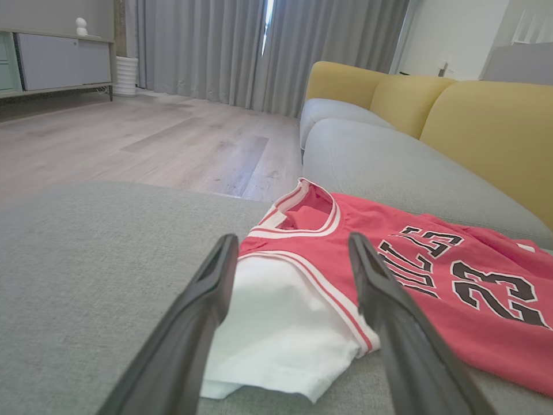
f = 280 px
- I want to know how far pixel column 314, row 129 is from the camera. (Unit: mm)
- 1378 mm
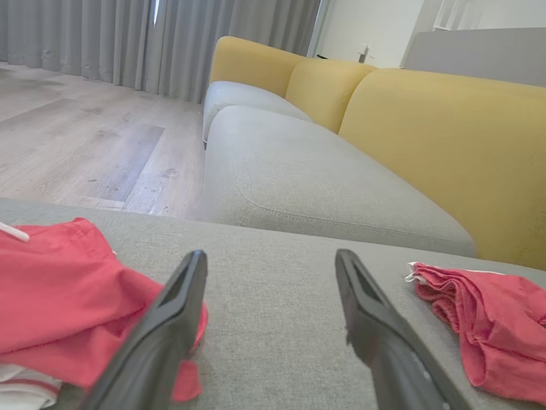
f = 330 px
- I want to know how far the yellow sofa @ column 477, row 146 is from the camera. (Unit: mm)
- 826 mm
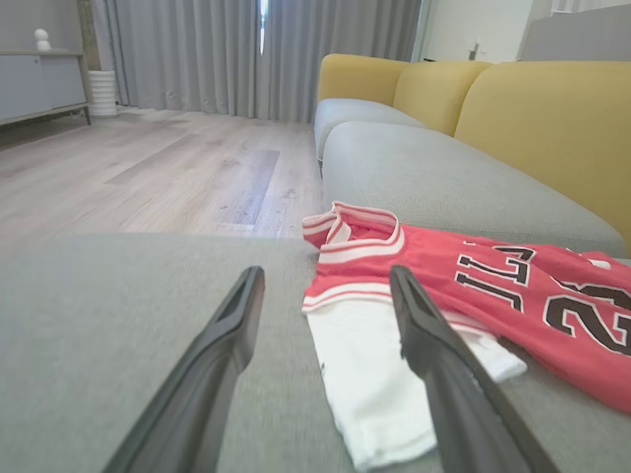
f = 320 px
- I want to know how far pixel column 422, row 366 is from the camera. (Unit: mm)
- 74 mm
